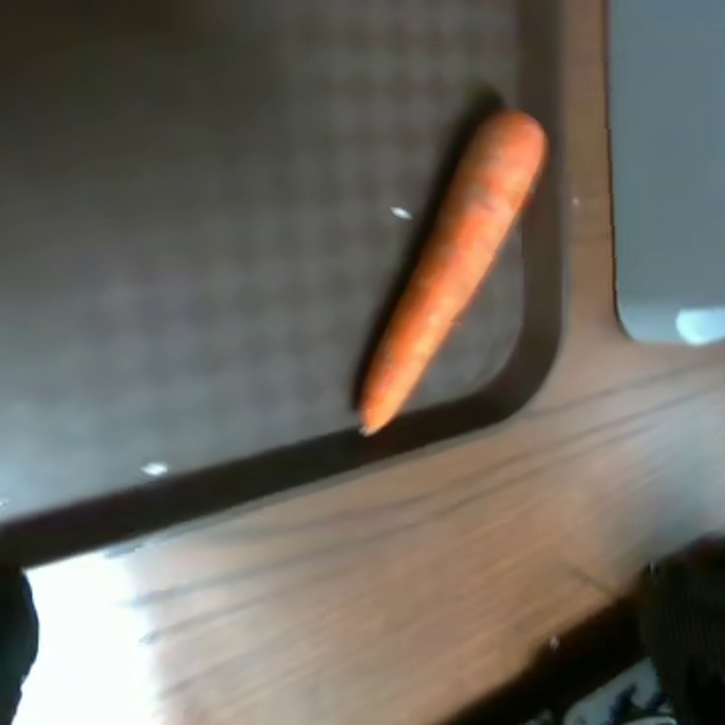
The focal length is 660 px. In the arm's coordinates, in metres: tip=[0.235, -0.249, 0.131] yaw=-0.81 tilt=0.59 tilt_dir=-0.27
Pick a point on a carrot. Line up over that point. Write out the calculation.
Carrot: at (500, 164)
Spot straight below the gripper: (121, 407)
Offset right in the image ≈ 0.129 m
Offset up in the image ≈ 0.082 m
Image right, in the arm's axes = (cos(yaw), sin(yaw)) = (cos(-0.81), sin(-0.81)) = (0.689, -0.724)
Image up, in the arm's axes = (-sin(yaw), cos(yaw)) = (0.724, 0.689)
Move = offset right * image right + offset up * image up = 0.129 * (0.689, -0.724) + 0.082 * (0.724, 0.689) = (0.148, -0.037) m
Goal = tip + move = (0.235, -0.249) + (0.148, -0.037) = (0.383, -0.286) m
Length of the move = sqrt(0.148^2 + (-0.037)^2) = 0.153 m
Already lined up (within 0.02 m)? 0.153 >= 0.02, so no
